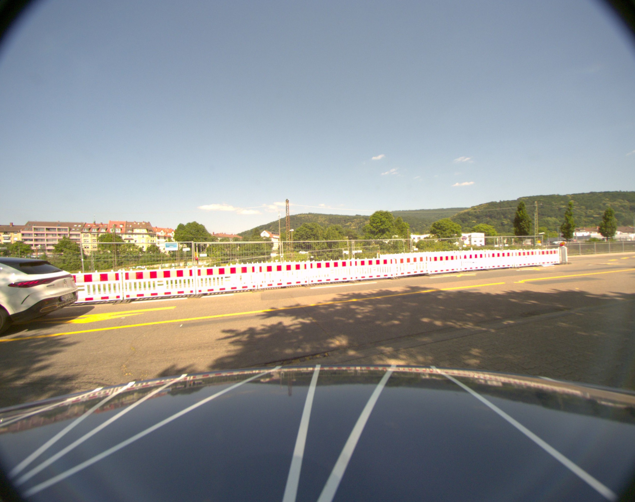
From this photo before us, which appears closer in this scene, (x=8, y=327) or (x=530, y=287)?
(x=8, y=327)

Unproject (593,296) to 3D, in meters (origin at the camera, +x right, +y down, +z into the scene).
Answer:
(8.52, 1.33, 6.92)

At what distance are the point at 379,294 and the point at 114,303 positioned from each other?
29.1 feet

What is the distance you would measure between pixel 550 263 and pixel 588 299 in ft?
35.0

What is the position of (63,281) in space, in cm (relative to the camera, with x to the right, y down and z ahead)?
(-644, 69, 562)

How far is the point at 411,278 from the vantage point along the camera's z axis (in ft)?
38.3

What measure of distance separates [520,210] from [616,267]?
1408cm

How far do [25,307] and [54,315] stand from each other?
0.58m

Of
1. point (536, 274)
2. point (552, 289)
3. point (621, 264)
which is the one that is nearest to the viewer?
point (552, 289)

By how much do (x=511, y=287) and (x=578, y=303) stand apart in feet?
7.13

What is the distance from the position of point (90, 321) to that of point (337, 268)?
8.13m

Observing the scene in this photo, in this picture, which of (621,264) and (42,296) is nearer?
(42,296)

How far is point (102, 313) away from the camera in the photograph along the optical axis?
679cm

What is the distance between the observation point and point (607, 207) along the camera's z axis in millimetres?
28097

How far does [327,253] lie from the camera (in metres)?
27.4

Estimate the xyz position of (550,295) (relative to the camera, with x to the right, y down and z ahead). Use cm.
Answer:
(744, 136, 716)

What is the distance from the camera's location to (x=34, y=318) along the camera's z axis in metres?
4.79

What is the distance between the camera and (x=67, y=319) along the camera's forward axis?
6.28 meters

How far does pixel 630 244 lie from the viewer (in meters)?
26.1

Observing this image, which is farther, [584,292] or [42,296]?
[584,292]

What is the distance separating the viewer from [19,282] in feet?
15.8

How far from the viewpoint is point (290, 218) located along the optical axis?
3672cm

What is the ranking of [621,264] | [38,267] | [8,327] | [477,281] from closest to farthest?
[8,327]
[38,267]
[477,281]
[621,264]
